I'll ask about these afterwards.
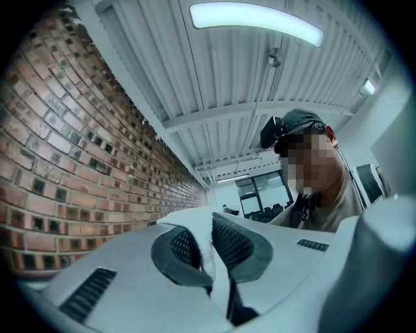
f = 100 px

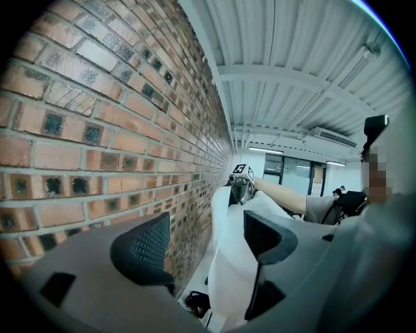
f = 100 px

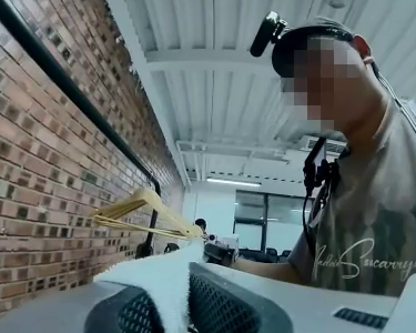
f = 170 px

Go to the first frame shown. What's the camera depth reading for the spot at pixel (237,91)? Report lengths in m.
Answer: approximately 1.14 metres
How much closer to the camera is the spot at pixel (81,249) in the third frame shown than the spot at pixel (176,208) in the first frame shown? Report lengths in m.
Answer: 0.45 metres
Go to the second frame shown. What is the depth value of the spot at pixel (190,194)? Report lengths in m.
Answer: approximately 0.69 metres
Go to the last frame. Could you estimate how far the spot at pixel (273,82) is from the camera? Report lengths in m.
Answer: approximately 1.75 metres
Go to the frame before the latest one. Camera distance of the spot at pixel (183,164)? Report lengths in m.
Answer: approximately 0.55 metres
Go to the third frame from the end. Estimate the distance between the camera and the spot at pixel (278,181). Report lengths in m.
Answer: approximately 4.10 metres
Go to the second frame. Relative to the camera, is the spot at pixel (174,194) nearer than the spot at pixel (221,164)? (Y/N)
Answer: Y
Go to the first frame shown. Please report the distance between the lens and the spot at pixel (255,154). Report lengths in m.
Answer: approximately 2.31 metres
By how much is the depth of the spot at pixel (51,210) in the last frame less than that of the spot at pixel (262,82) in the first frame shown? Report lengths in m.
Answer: 0.50 metres
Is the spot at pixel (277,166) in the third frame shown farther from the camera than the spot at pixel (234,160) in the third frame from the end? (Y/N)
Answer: Y
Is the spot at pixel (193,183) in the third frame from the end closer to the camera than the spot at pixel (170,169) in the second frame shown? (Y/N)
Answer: N
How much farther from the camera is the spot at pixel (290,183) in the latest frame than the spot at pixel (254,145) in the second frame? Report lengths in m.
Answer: 0.75 metres
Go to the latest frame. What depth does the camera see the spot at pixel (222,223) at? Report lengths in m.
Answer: approximately 4.04 metres
